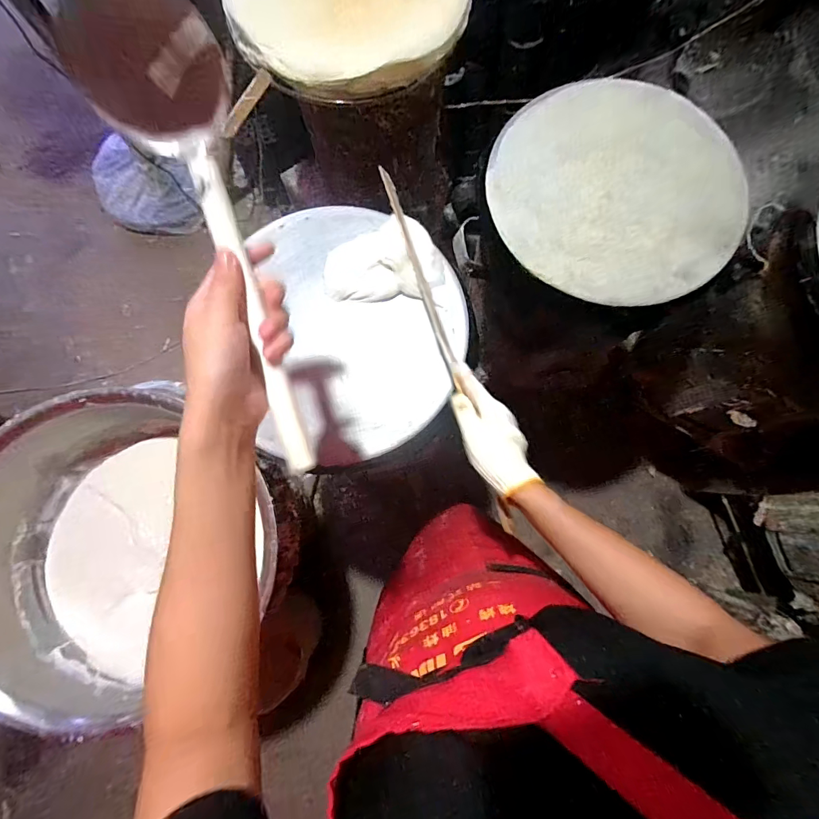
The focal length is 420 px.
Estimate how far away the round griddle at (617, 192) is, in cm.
60.8
